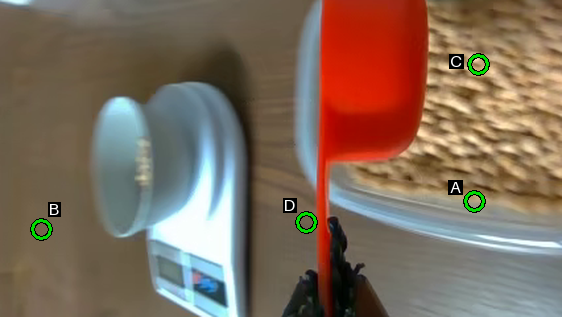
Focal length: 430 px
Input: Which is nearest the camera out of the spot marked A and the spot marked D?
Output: The spot marked A
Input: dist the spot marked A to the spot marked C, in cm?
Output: 5.9 cm
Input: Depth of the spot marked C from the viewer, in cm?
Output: 17.8 cm
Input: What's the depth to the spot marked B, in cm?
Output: 90.7 cm
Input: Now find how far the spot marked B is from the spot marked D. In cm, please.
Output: 77.2 cm
